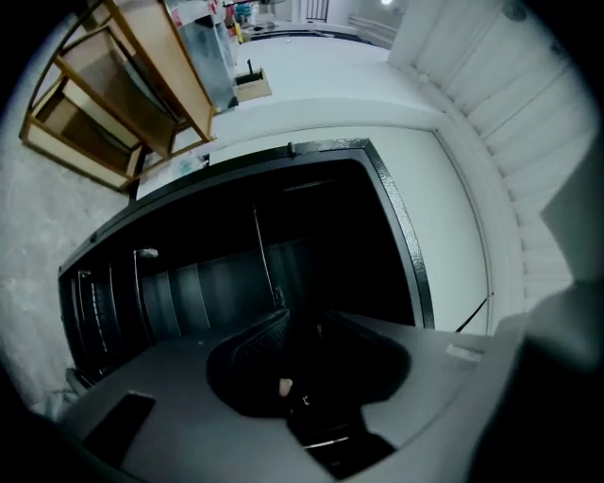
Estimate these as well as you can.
> What's the camera depth reading for the spot at x=426, y=226?
a: 0.774m b: 1.420m
a
> How far away does the spot at x=250, y=111 sit from the point where this was shot?
a: 0.613m b: 0.379m
a
> Which of these is closer to the viewer: the spot at x=251, y=144 or the spot at x=269, y=293?
a: the spot at x=269, y=293 b: the spot at x=251, y=144
a
> Kindly provide the distance between the spot at x=229, y=287 and the spot at x=429, y=267.
a: 1.699m b: 1.094m
b
> Which is further into the scene, the spot at x=242, y=130 or the spot at x=229, y=287?
a: the spot at x=242, y=130 b: the spot at x=229, y=287
a
> Find the distance between the spot at x=429, y=267 and the camera.
a: 0.350m b: 0.732m
b
> Find the distance between the spot at x=250, y=111 and the spot at x=269, y=293.
a: 1.851m b: 0.934m c: 3.666m
b
> Next, the distance between the spot at x=426, y=226 and the spot at x=242, y=130.
a: 1.326m b: 0.725m
a
